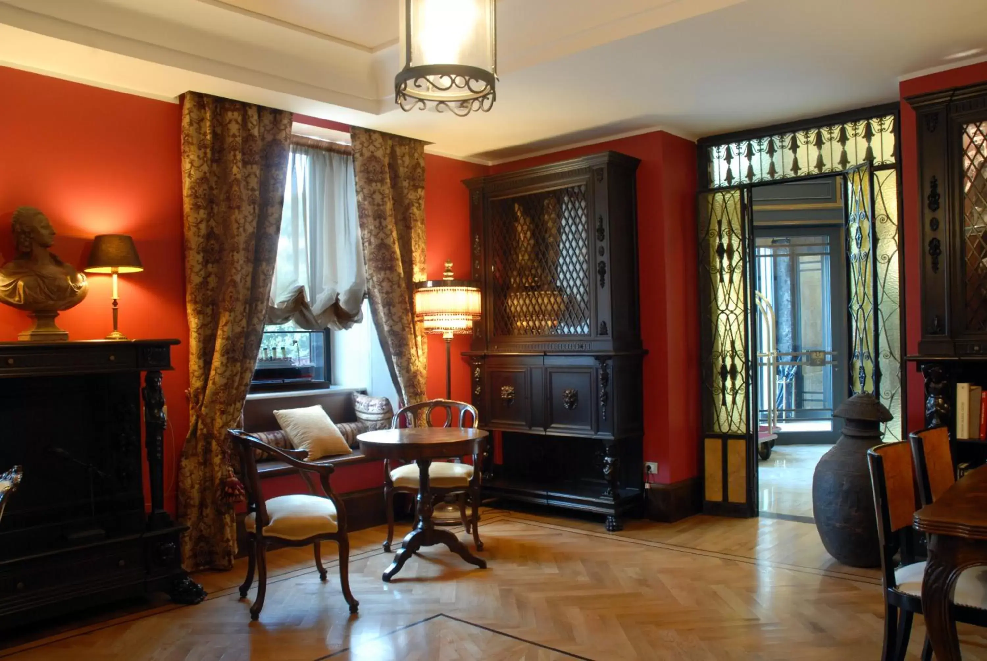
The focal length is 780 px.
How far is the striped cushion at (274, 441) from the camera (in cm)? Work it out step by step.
Endpoints: (255, 453), (291, 445)
Actual size ≈ 24.6 cm
Size in the image = √((291 − 255)² + (453 − 445)²) = 37 px
Distance = focal length × actual size ÷ size in the image = 780 × 24.6 ÷ 37 = 518.6 cm
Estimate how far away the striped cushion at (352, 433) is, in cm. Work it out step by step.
Endpoints: (335, 424), (356, 439)
Actual size ≈ 18.2 cm
Size in the image = √((356 − 335)² + (439 − 424)²) = 26 px
Distance = focal length × actual size ÷ size in the image = 780 × 18.2 ÷ 26 = 546.0 cm
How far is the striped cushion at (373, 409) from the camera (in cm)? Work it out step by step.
Endpoints: (354, 412), (394, 412)
Actual size ≈ 28.3 cm
Size in the image = 394 − 354 = 40 px
Distance = focal length × actual size ÷ size in the image = 780 × 28.3 ÷ 40 = 551.9 cm
